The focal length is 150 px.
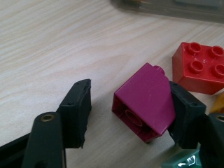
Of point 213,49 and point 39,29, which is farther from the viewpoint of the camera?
point 39,29

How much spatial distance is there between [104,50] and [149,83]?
0.07 meters

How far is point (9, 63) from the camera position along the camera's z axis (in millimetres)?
125

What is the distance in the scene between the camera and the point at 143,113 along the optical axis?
0.241ft

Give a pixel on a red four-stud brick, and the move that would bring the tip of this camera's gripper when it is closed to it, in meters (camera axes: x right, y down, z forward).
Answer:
[201, 70], offset (0.050, -0.017, -0.012)

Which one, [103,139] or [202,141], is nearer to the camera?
[202,141]

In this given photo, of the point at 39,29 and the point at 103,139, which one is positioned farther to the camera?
the point at 39,29

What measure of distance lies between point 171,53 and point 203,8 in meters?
0.07

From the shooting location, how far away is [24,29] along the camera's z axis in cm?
14.3

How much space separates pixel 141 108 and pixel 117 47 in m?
0.08

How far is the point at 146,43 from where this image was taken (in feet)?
0.46

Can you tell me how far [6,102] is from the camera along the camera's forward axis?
110 mm

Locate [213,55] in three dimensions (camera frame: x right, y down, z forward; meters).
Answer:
(0.073, -0.020, 0.109)

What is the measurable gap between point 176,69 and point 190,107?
6.0cm

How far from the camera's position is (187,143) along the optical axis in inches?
2.72

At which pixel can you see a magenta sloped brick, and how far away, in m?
(143, 101), 0.076 m

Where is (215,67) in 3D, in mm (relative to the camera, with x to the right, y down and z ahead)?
(70, -11, 102)

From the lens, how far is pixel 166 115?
0.07 meters

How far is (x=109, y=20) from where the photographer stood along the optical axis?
0.498 ft
